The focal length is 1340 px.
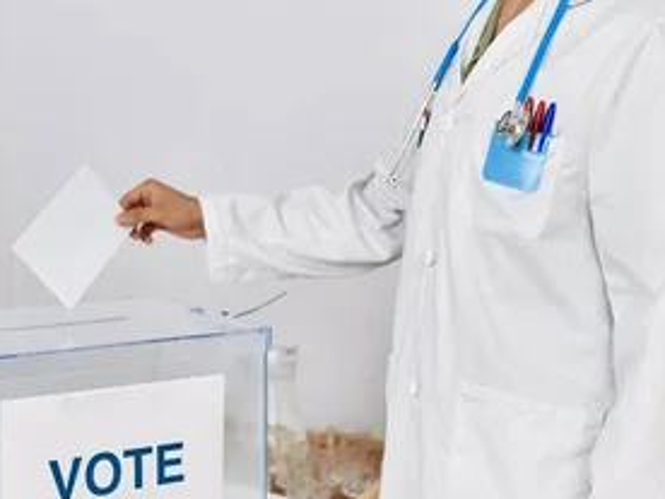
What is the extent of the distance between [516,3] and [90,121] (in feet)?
5.22

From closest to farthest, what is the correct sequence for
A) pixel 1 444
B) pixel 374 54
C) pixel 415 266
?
pixel 1 444 < pixel 415 266 < pixel 374 54

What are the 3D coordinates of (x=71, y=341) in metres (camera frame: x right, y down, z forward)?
(-0.29, 0.10, 1.46)

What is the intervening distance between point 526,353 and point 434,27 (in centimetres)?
107

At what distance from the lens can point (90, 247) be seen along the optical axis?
1.53m

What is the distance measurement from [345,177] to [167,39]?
0.56 metres

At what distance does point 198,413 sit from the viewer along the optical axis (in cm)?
148

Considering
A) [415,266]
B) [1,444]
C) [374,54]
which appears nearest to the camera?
[1,444]

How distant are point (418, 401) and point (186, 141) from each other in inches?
53.5

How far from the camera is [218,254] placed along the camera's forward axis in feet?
6.27

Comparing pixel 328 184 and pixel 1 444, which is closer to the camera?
pixel 1 444

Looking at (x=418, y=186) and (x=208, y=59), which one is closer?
(x=418, y=186)

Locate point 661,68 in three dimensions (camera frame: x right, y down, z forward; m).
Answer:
(0.35, -0.19, 1.47)

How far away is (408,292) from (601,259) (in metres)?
0.27

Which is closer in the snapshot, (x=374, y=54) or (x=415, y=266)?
(x=415, y=266)

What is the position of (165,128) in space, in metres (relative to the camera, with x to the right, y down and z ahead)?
(-0.37, -0.27, 2.93)

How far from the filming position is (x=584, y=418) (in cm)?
154

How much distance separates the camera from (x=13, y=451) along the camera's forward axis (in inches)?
54.0

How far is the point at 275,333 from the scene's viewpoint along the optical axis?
2.78m

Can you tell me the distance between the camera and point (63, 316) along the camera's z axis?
160 centimetres

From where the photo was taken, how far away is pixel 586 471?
1.54 meters

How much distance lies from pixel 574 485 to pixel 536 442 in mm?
62

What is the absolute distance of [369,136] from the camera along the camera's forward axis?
260 cm
